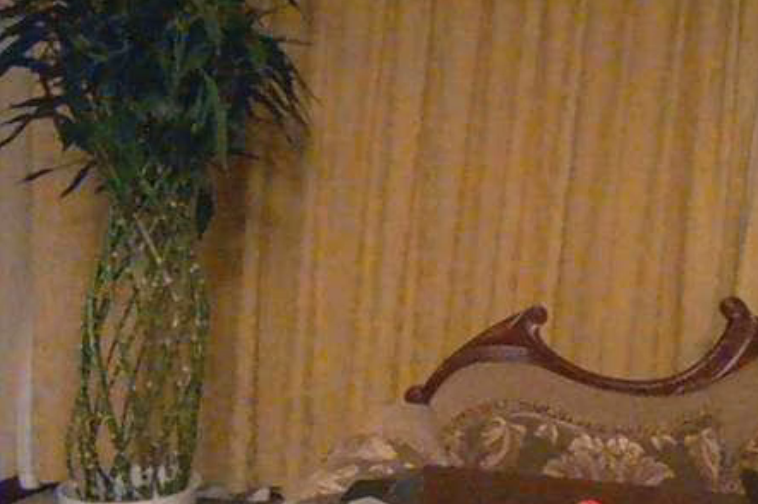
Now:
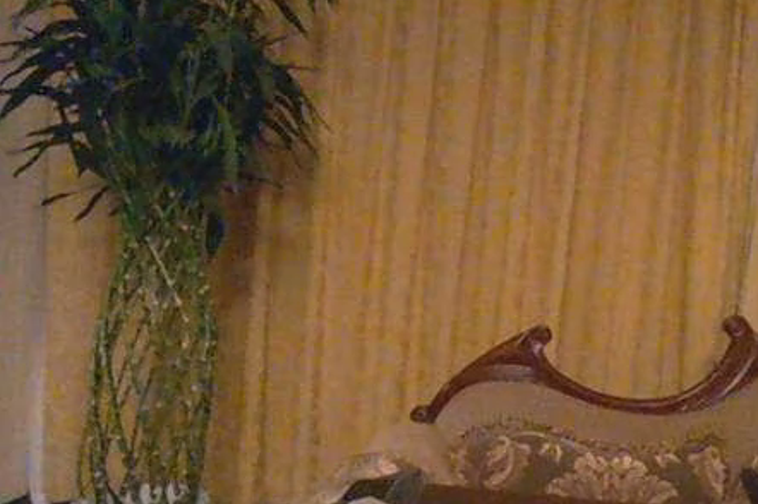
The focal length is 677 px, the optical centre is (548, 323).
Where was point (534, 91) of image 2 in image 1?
[529, 68]
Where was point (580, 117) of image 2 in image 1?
[576, 95]
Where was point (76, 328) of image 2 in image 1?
[63, 307]
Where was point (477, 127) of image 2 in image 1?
[472, 104]
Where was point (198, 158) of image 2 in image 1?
[186, 133]
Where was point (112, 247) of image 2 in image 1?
[99, 225]
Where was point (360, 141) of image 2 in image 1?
[353, 118]
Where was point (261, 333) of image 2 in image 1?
[252, 313]
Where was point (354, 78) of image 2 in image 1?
[345, 52]
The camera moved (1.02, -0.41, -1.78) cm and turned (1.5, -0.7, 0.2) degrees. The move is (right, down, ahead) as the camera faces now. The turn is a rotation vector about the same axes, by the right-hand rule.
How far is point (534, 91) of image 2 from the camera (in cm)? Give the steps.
In image 1: (529, 68)
Lens distortion: small
With the camera's turn undone = (529, 68) rotated by (-1.5, 0.7, -0.2) degrees = (537, 88)
Parallax in x = 537 - 534 = 3 px, too small to triangulate
Depth by eye ≈ 235.4 cm
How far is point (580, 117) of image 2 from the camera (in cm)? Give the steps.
In image 1: (576, 95)
Lens distortion: small
With the camera's turn undone = (576, 95) rotated by (-1.5, 0.7, -0.2) degrees = (583, 114)
Parallax in x = 583 - 580 = 3 px, too small to triangulate
Depth by eye ≈ 236.3 cm
